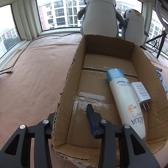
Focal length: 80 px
Give me the difference in range between point column 91, row 96 and point column 126, row 128, the first being farther.
(A) 25 mm
(B) 82 mm
(C) 45 mm
(B)
How far is it from the box seen at column 63, row 98 over to the bottle seen at column 125, row 98?
(A) 159 mm
(B) 91 mm
(C) 278 mm
(D) 52 mm
(B)
The bottle seen at column 125, row 98: less than 56 mm from camera?
(A) Yes
(B) No
(B)
how far away is point column 23, row 34 from the camera in this shot
(A) 316 mm
(B) 497 mm
(A)
How far away from the viewer does the box seen at column 63, row 98 sit?
(A) 19 mm
(B) 83 mm
(C) 39 mm
(D) 175 mm
(B)
So how far away from us is point column 114, row 118 in this picture?
(A) 83 mm
(B) 57 mm
(C) 121 mm
(D) 176 mm
(C)
